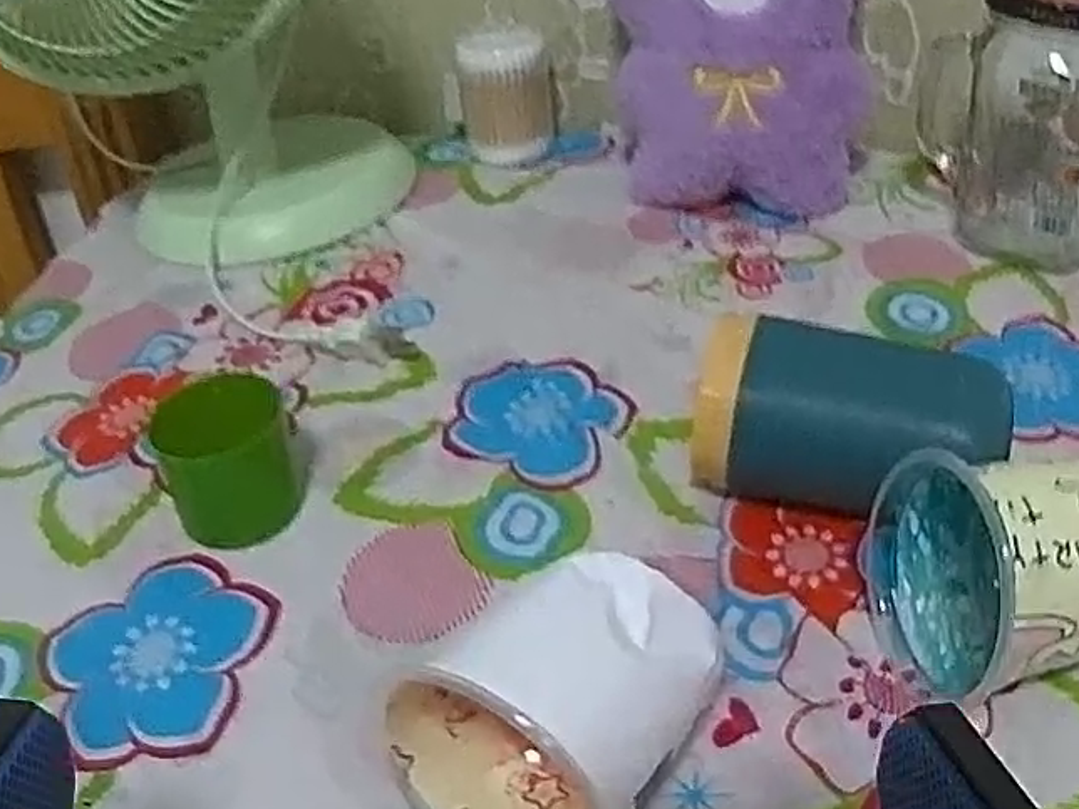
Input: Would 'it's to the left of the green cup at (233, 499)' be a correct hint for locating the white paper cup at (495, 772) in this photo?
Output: no
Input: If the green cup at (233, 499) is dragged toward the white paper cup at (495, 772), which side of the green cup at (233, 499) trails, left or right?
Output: left
